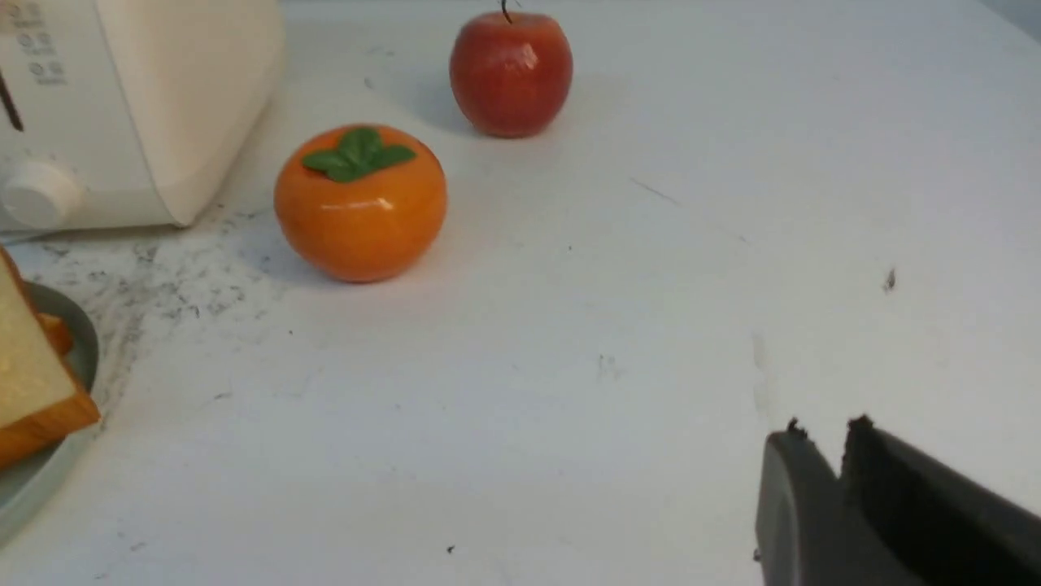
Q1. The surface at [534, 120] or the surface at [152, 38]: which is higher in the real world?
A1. surface at [152, 38]

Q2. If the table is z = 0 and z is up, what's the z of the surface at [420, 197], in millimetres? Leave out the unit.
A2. 44

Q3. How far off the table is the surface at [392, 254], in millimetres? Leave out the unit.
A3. 23

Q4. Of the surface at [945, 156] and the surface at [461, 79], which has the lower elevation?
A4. surface at [945, 156]

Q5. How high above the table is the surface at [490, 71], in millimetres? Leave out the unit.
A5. 51

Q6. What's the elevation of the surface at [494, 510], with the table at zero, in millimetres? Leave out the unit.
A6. 0

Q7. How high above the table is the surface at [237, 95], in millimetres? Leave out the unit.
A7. 49

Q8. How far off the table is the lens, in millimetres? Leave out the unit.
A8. 221

